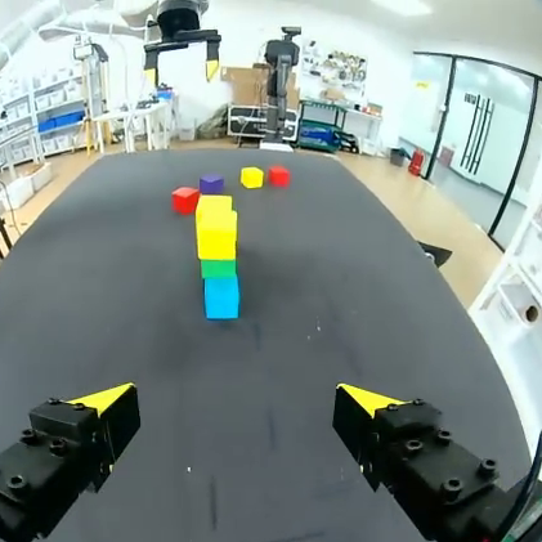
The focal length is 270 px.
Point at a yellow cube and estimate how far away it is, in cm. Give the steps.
Position in the image: (216, 225)
Edges: (216, 213), (216, 259)
Apparent size = 259 - 213 = 46 px
Actual size ~ 3.8 cm
Depth = focal length * actual size / apparent size = 270 * 3.8 / 46 = 22.3 cm
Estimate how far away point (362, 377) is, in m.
0.21
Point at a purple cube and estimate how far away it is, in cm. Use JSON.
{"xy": [210, 186], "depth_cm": 42.1}
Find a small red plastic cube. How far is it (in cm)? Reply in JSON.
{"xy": [280, 174], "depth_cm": 47.7}
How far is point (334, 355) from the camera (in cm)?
23.0
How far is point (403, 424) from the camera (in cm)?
6.1
